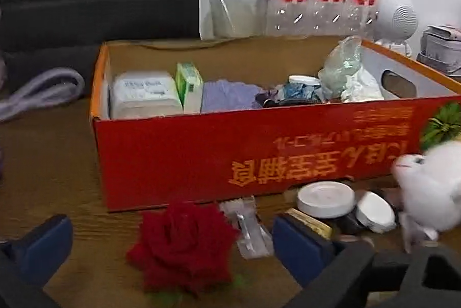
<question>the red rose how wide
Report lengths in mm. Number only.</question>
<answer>52</answer>
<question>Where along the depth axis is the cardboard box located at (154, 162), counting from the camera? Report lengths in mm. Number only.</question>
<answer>241</answer>
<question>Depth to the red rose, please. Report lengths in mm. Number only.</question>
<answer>191</answer>
